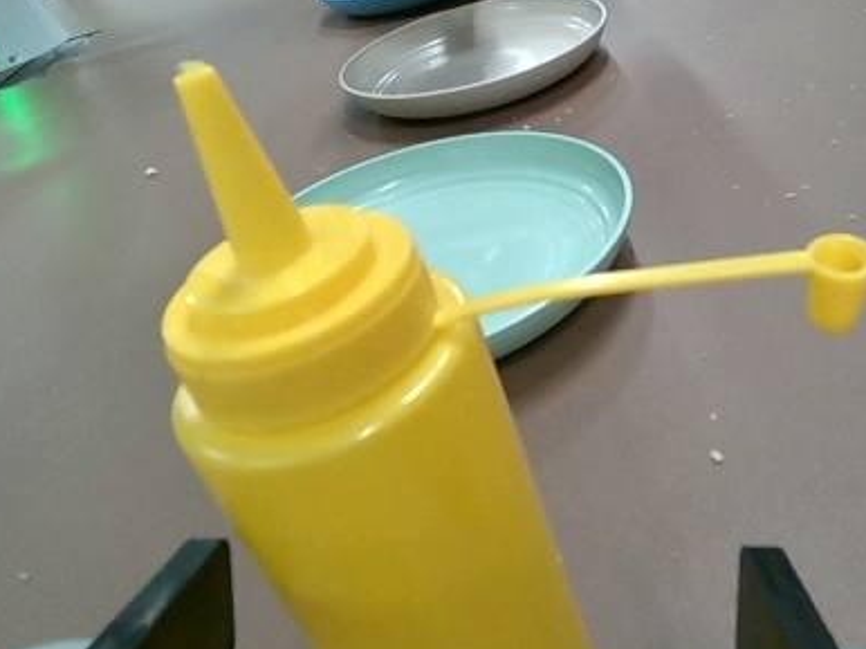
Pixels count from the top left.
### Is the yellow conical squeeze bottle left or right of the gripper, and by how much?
1.6 cm to the left

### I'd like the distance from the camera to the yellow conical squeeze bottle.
about 11.4 cm

